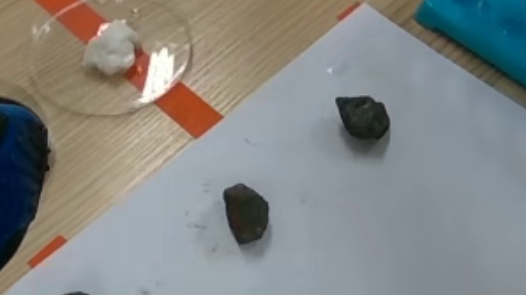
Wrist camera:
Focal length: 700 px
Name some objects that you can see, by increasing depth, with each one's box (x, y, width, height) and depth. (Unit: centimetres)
dark rock: [222, 184, 48, 62], 31.3 cm
dark rock: [335, 95, 55, 45], 34.3 cm
white cotton ball: [83, 19, 55, 57], 37.3 cm

